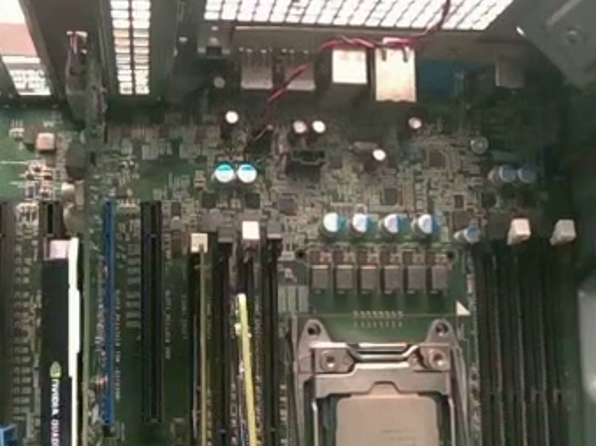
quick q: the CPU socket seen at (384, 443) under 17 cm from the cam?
No
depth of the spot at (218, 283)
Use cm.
28.5
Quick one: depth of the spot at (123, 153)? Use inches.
11.5
